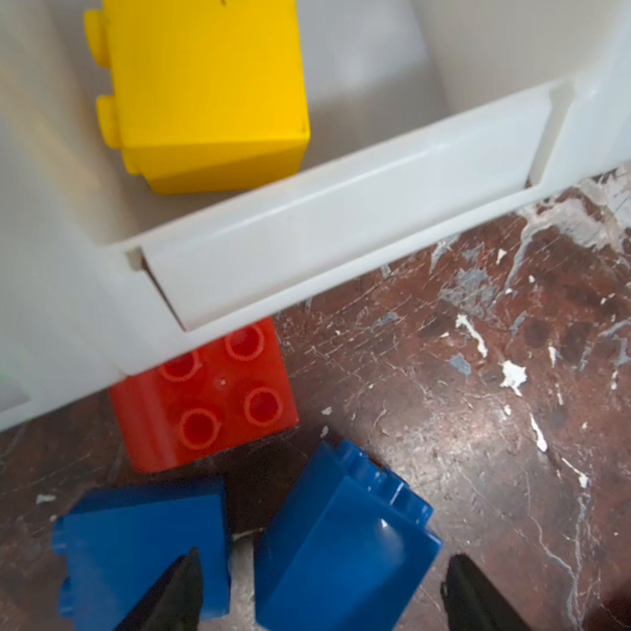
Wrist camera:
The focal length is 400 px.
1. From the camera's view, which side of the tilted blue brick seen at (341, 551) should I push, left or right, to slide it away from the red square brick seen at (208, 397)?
Left.
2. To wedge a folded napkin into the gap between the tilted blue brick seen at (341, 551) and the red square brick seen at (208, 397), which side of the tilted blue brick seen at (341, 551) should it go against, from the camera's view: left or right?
Left.
